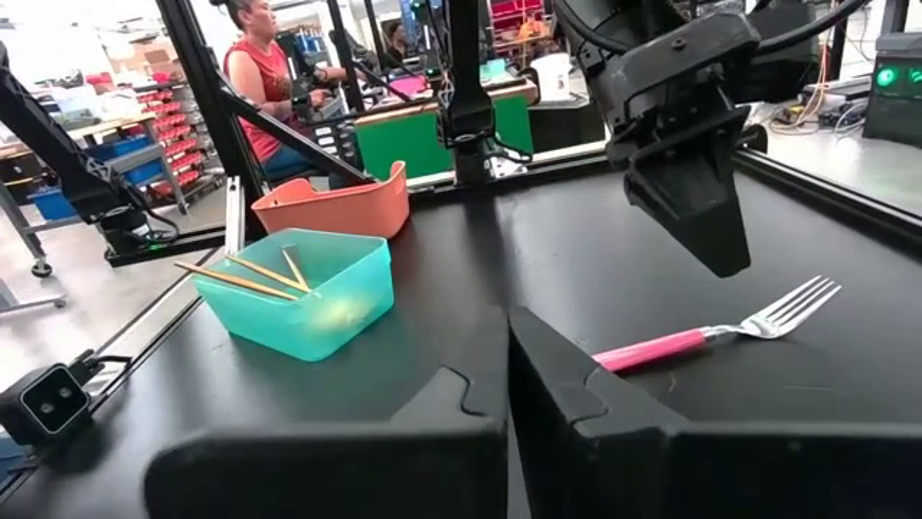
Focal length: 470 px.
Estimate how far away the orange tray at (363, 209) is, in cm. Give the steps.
Actual size ≈ 19.8 cm
Edge pixels: (262, 222), (407, 197)
Size in pixels = √((407 − 262)² + (222 − 197)²) = 147 px
Distance = focal length × actual size / size in pixels = 470 × 19.8 / 147 = 63.3 cm
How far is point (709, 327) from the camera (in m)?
0.335
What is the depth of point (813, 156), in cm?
289.1
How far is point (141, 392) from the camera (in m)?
0.425
